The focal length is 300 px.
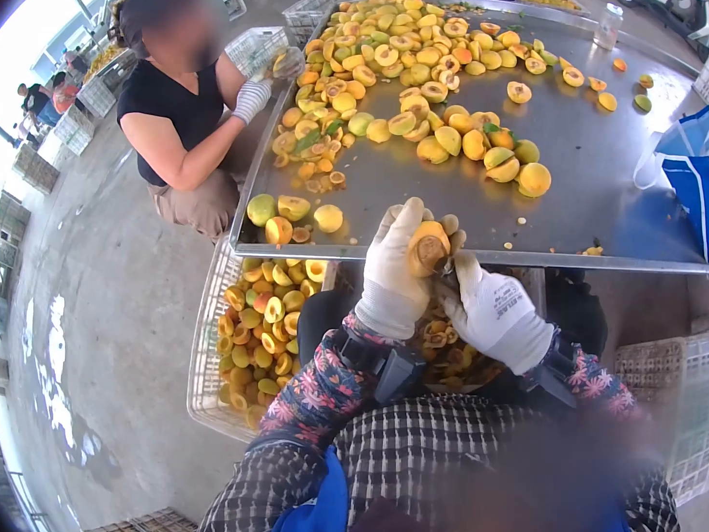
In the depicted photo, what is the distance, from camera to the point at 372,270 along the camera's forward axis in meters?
0.29

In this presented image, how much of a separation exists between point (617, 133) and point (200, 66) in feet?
3.75

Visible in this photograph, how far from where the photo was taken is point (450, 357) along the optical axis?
582 millimetres

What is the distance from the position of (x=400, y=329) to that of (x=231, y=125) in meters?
0.59

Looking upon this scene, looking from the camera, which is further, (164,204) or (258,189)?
(164,204)

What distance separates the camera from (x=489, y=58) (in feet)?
1.96

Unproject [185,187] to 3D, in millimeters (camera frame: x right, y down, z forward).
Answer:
(-433, -194, 651)

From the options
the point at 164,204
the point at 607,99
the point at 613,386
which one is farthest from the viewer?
the point at 164,204

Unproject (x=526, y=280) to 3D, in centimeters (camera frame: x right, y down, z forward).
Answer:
(40.1, 3.6, 61.5)

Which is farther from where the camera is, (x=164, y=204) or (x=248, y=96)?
(x=164, y=204)

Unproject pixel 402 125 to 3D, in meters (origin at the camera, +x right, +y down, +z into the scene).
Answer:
(0.092, -0.286, 0.556)

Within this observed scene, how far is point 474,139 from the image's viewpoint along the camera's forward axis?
501 mm

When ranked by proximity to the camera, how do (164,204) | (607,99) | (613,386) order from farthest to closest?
(164,204)
(607,99)
(613,386)

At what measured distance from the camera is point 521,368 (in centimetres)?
26.7

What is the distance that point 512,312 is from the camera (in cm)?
27.0

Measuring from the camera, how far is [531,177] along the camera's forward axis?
1.477 ft

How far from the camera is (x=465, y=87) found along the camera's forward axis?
62.7 cm

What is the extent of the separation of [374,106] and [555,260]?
56.6 centimetres

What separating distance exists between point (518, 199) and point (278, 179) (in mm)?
538

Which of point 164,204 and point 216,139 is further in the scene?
point 164,204

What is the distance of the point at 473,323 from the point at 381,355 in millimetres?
98

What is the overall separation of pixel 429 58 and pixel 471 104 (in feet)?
0.57

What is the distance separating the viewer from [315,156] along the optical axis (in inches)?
24.44
